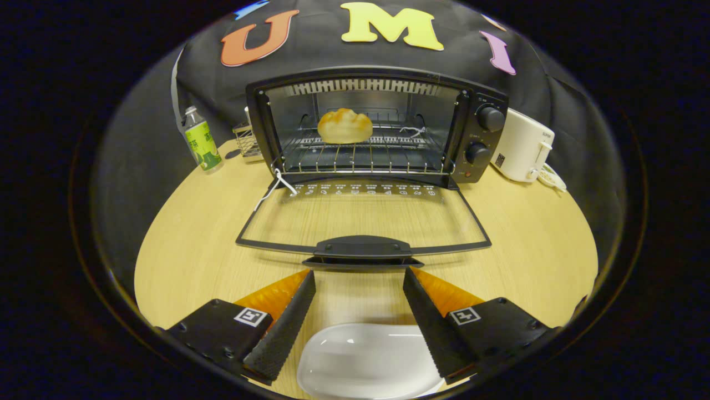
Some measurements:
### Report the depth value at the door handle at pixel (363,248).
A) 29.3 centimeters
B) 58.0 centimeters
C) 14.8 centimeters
C

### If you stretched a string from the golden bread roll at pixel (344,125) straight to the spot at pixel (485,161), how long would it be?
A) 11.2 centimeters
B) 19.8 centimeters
B

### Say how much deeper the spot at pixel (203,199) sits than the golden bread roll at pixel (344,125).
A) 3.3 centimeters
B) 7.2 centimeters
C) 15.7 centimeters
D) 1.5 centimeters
B

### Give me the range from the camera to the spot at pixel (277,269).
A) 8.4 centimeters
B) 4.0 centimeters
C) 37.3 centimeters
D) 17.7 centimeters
D

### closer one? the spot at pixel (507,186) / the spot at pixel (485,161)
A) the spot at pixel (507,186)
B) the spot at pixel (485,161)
B

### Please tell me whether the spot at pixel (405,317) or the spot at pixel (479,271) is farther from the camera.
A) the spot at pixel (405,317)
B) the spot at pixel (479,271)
B

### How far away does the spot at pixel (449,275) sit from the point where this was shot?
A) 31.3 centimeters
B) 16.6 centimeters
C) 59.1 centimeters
B

